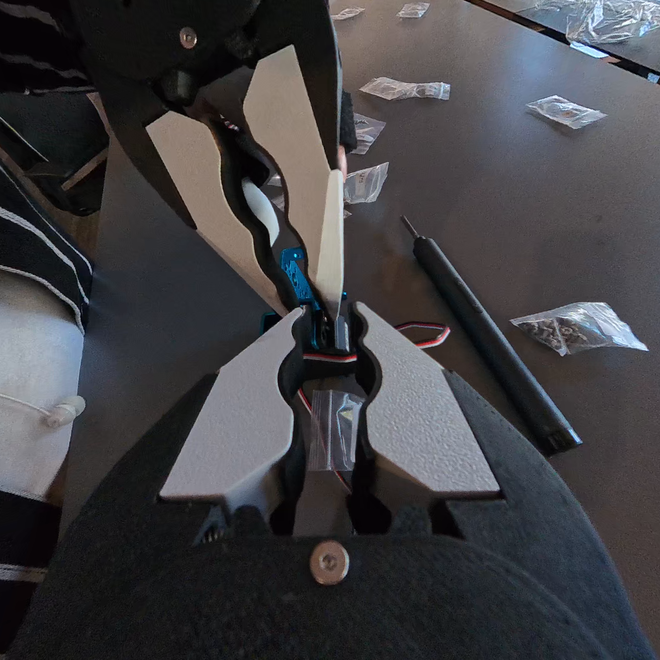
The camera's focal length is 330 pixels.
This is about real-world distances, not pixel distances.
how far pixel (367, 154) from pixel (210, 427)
The estimated distance from pixel (210, 427) to pixel (367, 154) is 13 inches.
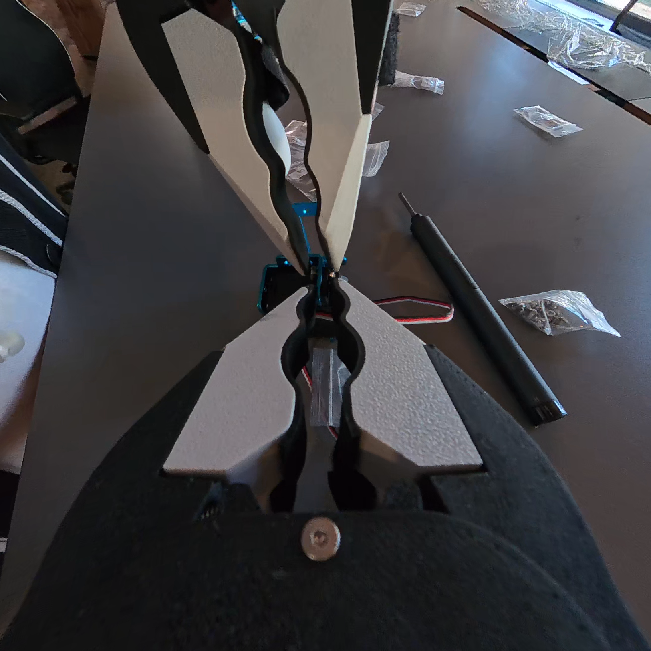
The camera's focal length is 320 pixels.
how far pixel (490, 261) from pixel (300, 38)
The estimated distance from pixel (300, 38) to pixel (490, 261) is 8 inches.
